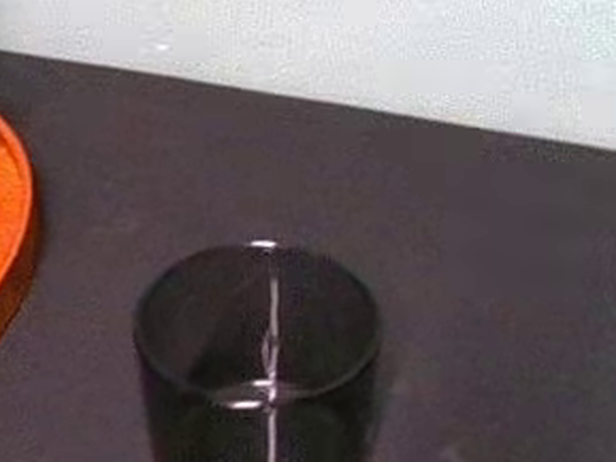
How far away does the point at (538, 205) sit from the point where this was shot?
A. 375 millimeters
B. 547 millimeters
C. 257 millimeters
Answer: A
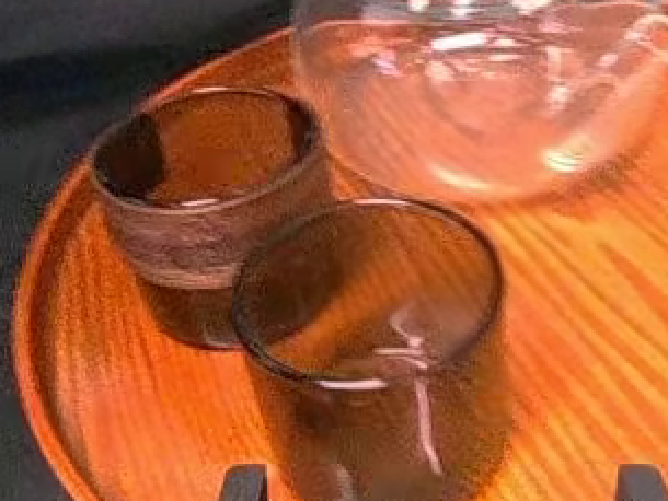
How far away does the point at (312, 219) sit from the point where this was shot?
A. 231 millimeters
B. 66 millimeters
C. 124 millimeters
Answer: A
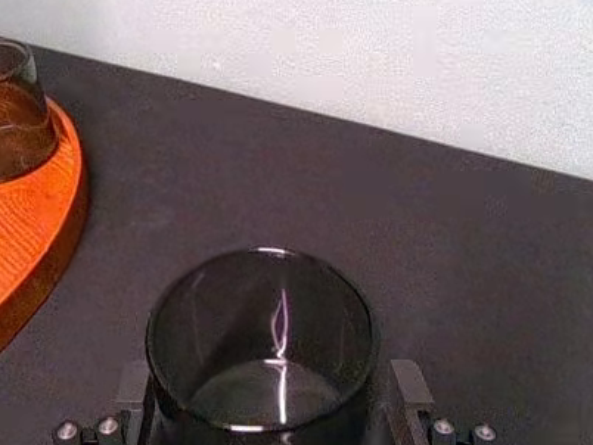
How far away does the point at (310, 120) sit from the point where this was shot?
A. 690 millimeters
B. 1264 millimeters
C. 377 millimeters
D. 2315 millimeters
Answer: C
